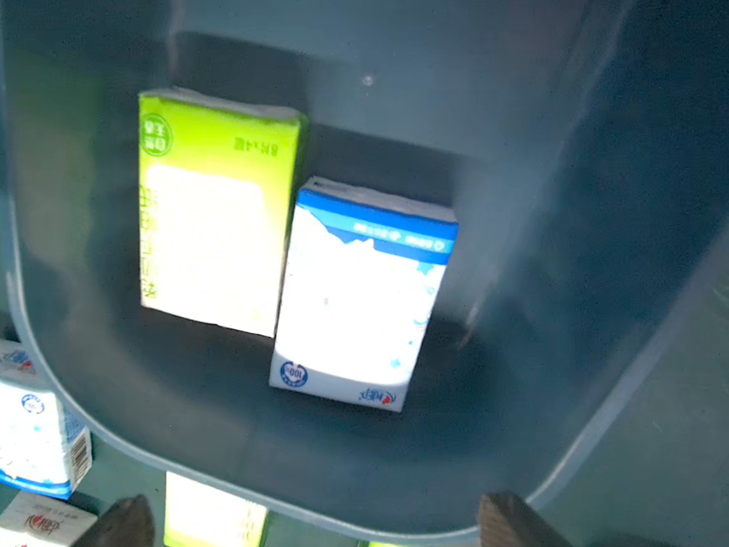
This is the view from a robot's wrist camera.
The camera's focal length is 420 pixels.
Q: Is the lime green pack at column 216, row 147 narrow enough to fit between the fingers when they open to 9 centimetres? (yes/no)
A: yes
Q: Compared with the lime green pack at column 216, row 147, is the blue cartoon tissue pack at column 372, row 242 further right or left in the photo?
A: right
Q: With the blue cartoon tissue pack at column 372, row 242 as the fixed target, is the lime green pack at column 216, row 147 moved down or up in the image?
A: down
